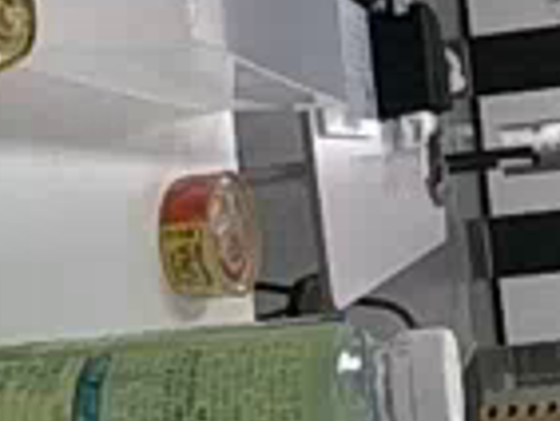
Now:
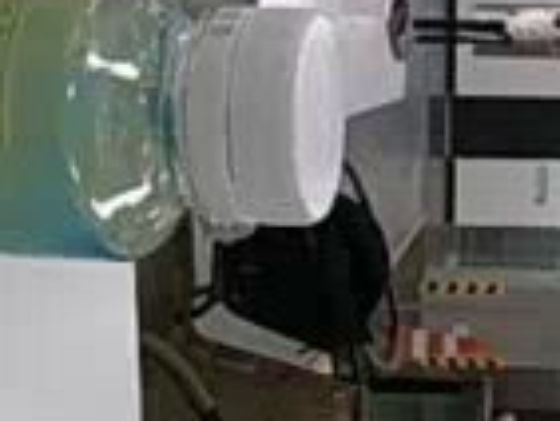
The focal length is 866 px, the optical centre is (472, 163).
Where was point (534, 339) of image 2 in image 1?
out of view
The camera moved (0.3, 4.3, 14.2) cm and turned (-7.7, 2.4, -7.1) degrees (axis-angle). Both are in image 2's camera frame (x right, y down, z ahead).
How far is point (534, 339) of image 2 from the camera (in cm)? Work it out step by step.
Same point in image 1: out of view, so can't triangulate
Depth: about 508.3 cm
